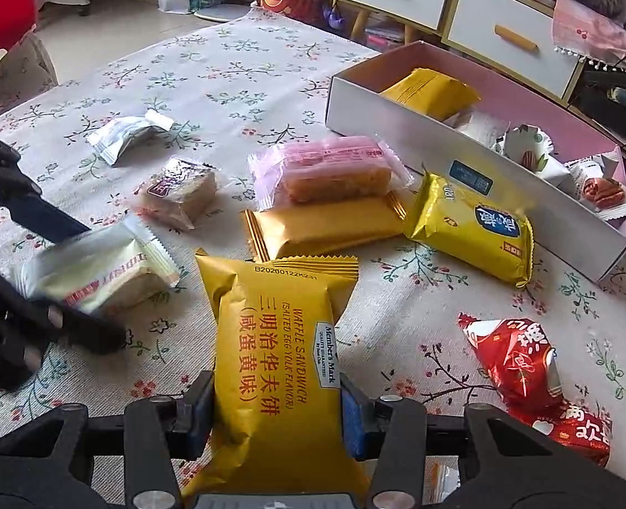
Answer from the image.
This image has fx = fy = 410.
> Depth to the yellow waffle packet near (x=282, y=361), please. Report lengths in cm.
Close to 12 cm.
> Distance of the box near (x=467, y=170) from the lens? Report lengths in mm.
270 mm from the camera.
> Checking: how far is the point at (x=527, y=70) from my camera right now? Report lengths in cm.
I'd estimate 92 cm.
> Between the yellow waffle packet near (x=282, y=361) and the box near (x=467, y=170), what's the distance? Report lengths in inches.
roughly 8 in
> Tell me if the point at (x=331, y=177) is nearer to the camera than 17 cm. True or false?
false
